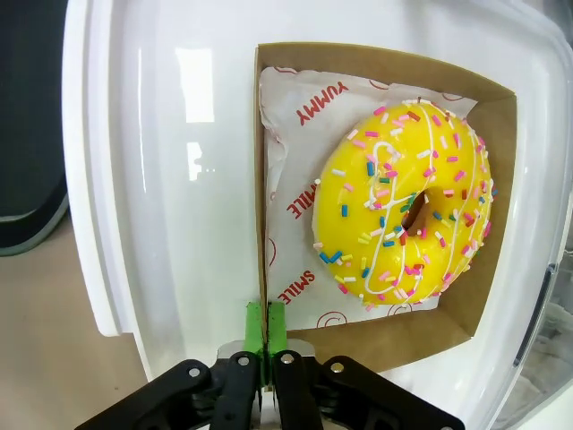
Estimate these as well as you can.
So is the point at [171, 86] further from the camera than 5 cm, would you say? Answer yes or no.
Yes.
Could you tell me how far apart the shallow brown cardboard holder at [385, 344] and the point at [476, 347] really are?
Roughly 12.2 cm.
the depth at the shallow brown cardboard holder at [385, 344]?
Roughly 15.8 cm.
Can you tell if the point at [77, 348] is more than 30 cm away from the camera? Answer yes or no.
No.
